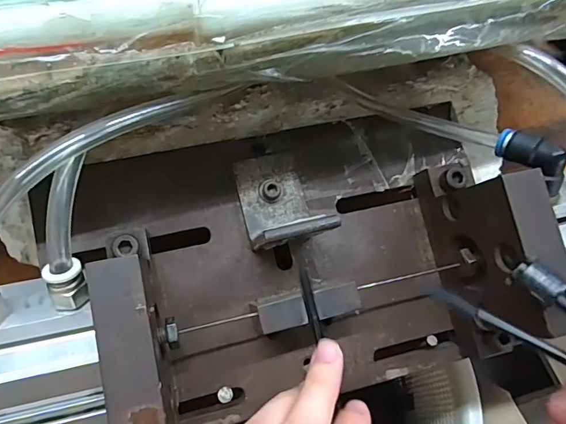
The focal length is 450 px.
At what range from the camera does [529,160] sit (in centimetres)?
21.0

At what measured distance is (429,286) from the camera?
261 millimetres

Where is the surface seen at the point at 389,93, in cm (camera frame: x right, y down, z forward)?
(6.8, -7.6, 29.2)

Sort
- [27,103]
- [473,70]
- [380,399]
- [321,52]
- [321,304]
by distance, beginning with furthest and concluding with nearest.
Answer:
[380,399], [473,70], [321,304], [321,52], [27,103]

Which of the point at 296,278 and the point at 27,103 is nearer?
the point at 27,103

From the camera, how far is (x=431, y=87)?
0.977 feet

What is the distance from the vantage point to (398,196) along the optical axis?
26.6 centimetres

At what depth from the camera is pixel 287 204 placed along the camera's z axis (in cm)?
24.5

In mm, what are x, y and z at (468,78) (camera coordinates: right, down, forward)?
(122, -88, 305)

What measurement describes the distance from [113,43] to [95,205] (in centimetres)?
9.9

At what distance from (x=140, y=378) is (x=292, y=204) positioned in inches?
4.84

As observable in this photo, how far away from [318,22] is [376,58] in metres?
0.033

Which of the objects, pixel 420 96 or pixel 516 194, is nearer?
pixel 516 194

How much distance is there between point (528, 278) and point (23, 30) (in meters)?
0.198

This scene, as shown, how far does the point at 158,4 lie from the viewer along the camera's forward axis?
6.14 inches

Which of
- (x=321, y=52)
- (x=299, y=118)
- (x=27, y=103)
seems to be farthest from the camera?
(x=299, y=118)

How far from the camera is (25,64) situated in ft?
0.500

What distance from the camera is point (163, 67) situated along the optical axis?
0.166m

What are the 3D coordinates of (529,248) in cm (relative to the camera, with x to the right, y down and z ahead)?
(10.2, 1.5, 19.4)

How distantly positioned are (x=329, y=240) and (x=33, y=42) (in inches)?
6.66

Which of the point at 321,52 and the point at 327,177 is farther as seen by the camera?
the point at 327,177

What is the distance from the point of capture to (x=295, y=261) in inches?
9.66

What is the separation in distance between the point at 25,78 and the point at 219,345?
0.153 m
